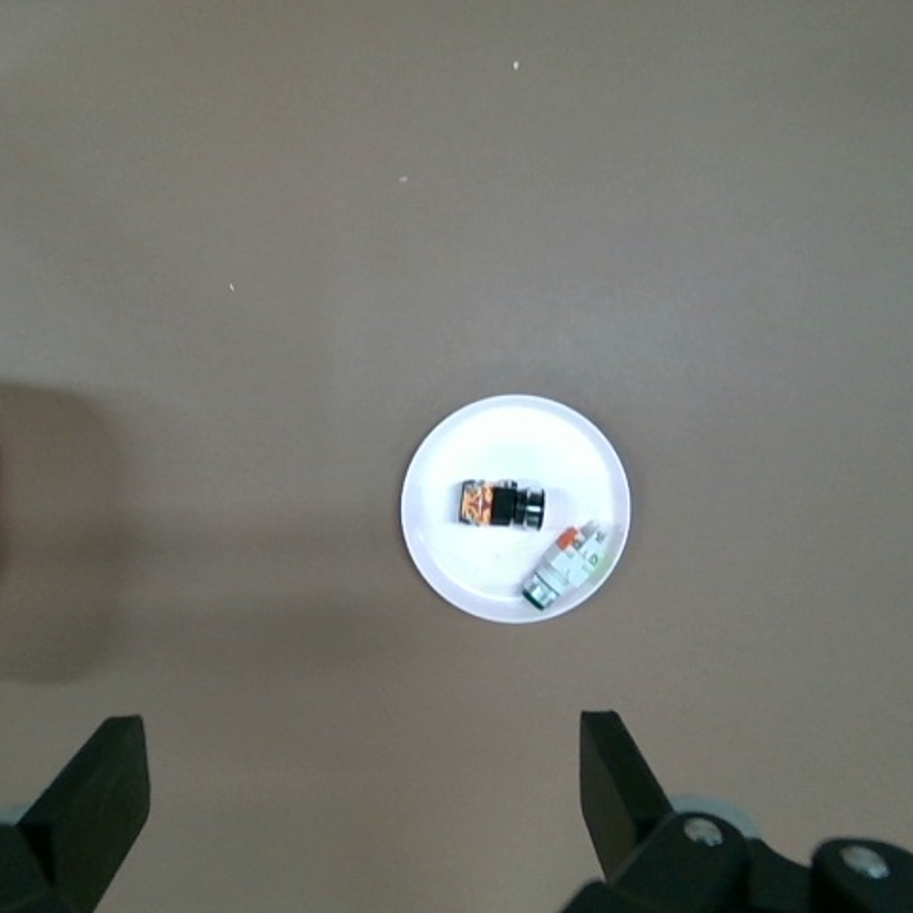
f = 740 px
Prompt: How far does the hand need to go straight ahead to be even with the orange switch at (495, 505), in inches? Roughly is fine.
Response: Approximately 17 in

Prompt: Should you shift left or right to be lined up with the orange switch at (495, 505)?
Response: Right

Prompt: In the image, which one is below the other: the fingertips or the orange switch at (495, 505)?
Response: The fingertips

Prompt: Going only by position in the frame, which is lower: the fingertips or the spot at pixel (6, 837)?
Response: The spot at pixel (6, 837)

